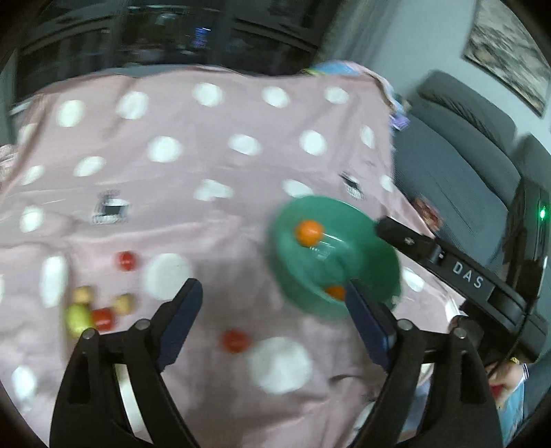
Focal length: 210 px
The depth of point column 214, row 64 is 846mm.
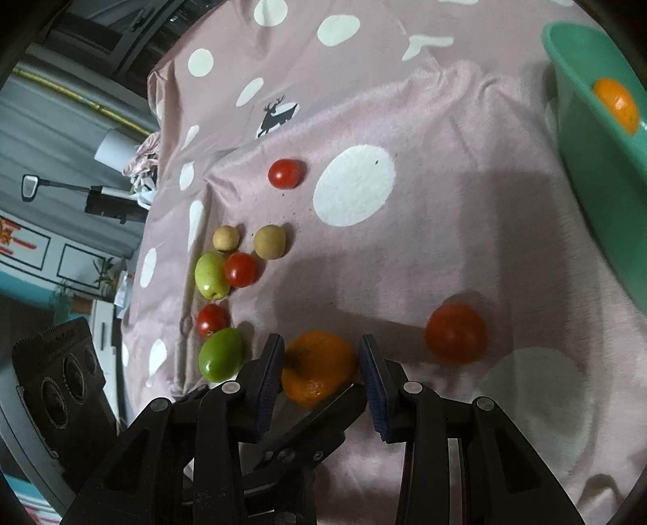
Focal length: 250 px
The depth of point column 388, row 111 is 151mm.
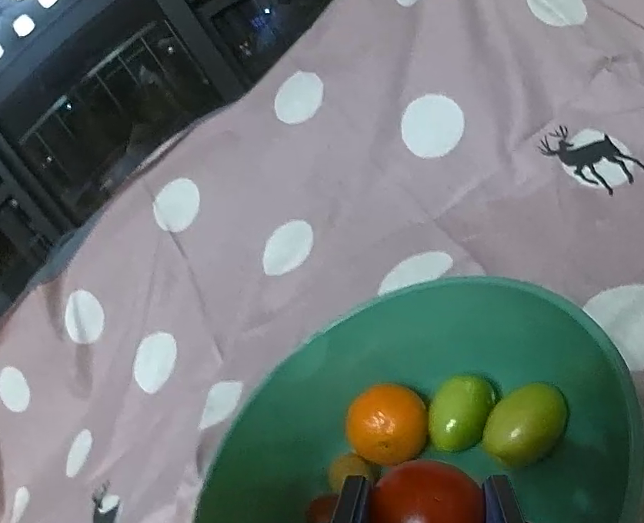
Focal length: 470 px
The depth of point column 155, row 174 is 605mm.
